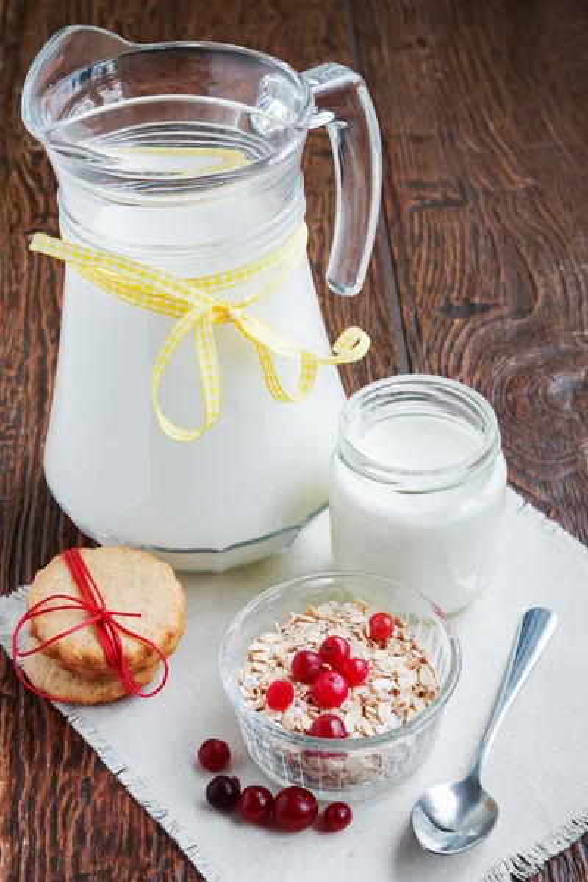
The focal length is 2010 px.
distance camera to the red string bow at 96,619 (cm):
80.8
distance camera to the yellow ribbon bow at 205,318 (cm):
79.3
distance camera to the glass pitcher at 208,247 (cm):
79.4
